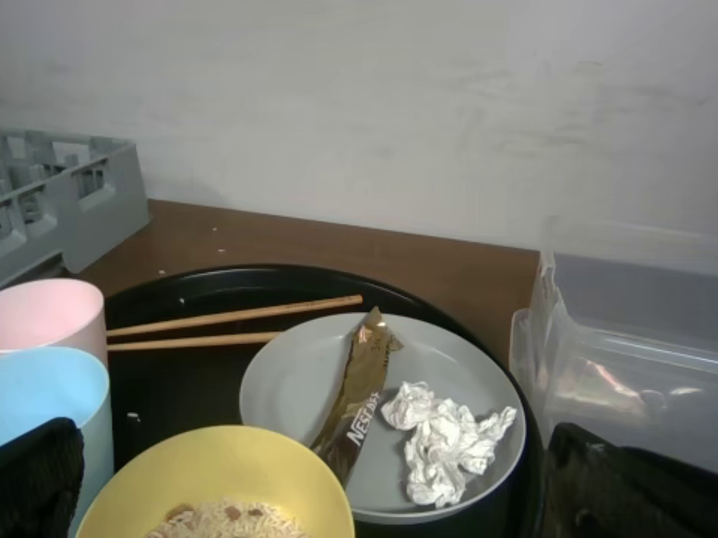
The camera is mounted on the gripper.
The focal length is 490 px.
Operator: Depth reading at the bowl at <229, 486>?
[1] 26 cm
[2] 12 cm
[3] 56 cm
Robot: [1] 26 cm
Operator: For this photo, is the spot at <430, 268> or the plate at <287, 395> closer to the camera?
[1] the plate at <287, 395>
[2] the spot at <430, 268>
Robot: [1] the plate at <287, 395>
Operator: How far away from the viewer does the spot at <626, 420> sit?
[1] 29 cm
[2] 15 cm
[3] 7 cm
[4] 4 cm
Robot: [1] 29 cm
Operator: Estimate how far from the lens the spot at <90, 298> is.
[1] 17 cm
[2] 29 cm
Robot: [2] 29 cm
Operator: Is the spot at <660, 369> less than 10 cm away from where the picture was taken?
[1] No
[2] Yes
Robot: [1] No
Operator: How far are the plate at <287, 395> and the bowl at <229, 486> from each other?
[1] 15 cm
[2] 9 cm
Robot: [2] 9 cm
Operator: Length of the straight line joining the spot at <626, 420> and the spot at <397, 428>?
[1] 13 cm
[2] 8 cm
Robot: [1] 13 cm
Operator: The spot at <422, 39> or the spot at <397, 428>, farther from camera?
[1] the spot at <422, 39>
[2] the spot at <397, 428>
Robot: [1] the spot at <422, 39>
